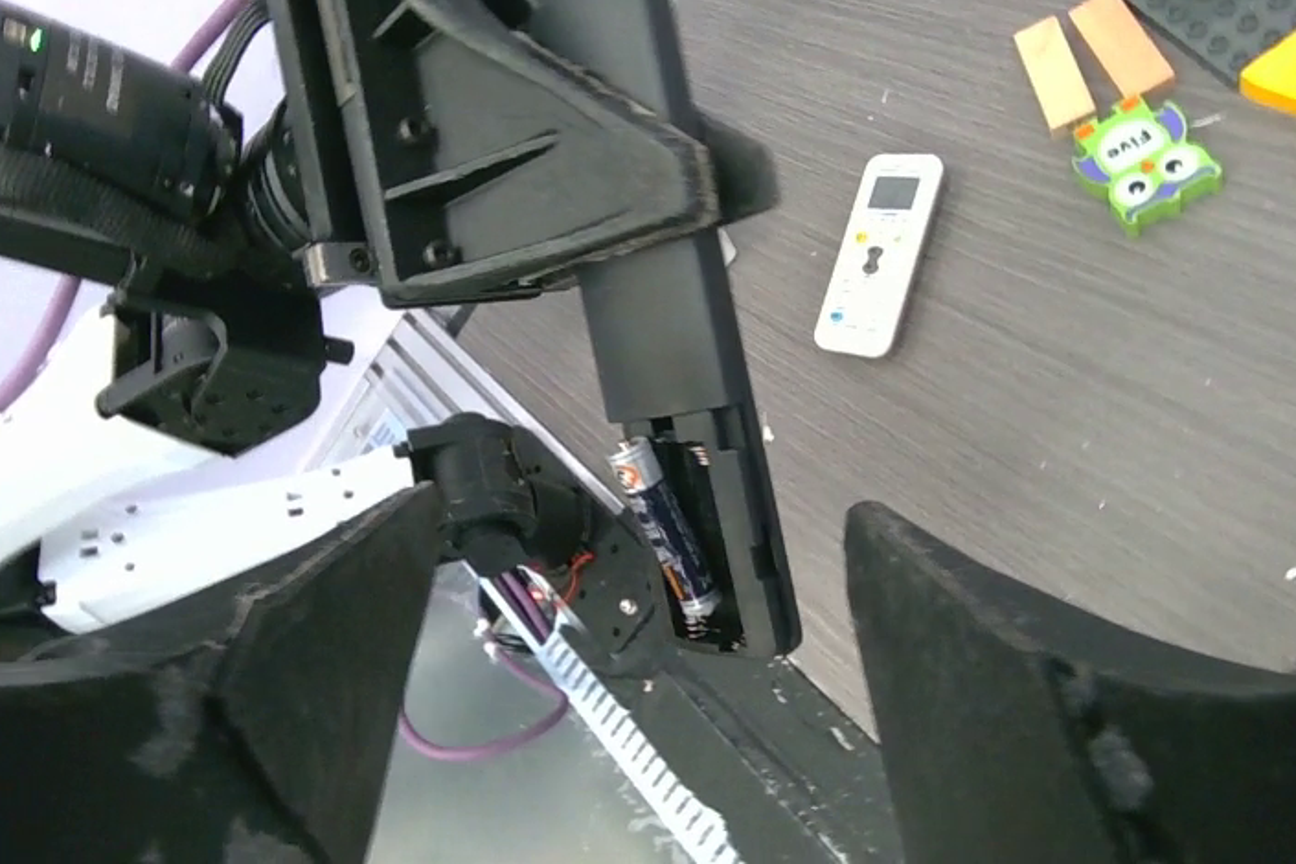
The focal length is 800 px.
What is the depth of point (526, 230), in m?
0.175
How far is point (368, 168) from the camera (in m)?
0.184
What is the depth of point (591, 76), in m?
0.165
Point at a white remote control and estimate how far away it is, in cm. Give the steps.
Position in the image: (894, 201)
Opposite edges: (848, 353), (910, 155)
Size in pixels = sqrt((910 - 848)**2 + (353 - 155)**2) = 207 px
True size ~ 13.1 cm
Distance = focal length * true size / size in pixels = 800 * 13.1 / 207 = 50.6 cm
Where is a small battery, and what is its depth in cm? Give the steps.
Position in the image: (635, 464)
Opposite edges: (625, 444), (707, 616)
Size in pixels = sqrt((707 - 625)**2 + (616 - 444)**2) = 191 px
True size ~ 4.3 cm
Distance = focal length * true size / size in pixels = 800 * 4.3 / 191 = 18.0 cm
